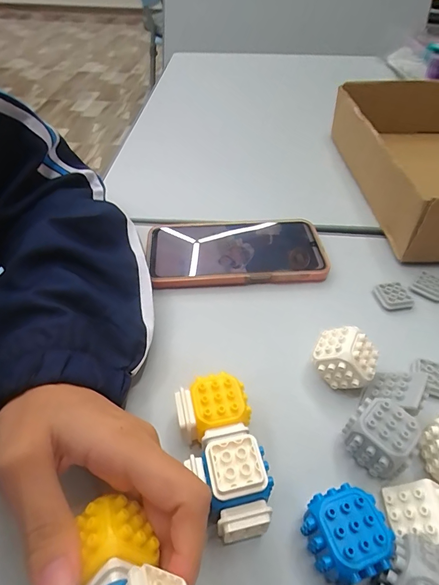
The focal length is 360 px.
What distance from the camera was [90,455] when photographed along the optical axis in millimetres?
156

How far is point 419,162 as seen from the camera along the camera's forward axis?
1.708ft

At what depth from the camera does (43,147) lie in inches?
11.22

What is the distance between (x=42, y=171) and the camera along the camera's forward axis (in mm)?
315

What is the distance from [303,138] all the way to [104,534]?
2.211 ft

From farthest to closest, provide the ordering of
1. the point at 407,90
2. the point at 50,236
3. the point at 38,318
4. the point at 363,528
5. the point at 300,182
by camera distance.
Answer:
the point at 300,182, the point at 407,90, the point at 50,236, the point at 38,318, the point at 363,528

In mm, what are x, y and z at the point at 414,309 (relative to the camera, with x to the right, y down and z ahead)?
(167, 15, 305)

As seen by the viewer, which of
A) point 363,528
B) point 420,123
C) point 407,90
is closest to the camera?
point 363,528

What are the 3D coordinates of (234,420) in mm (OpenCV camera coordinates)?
(8, 74, 205)

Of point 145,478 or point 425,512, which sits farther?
point 425,512

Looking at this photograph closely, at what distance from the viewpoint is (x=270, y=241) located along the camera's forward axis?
1.157ft

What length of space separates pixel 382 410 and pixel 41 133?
315 millimetres

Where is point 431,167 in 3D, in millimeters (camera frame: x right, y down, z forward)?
(310, -182, 521)

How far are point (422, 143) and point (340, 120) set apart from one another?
125 millimetres

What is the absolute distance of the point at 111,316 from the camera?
24.8 cm

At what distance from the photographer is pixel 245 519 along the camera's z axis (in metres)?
0.172

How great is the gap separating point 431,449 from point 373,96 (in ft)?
1.704

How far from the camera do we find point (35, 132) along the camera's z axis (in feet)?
0.918

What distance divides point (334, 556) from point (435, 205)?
0.267m

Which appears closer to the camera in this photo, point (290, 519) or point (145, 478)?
point (145, 478)

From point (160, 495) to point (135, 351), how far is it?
11.0 cm

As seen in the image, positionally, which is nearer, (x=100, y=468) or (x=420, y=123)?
(x=100, y=468)

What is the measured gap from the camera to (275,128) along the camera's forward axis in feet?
2.782
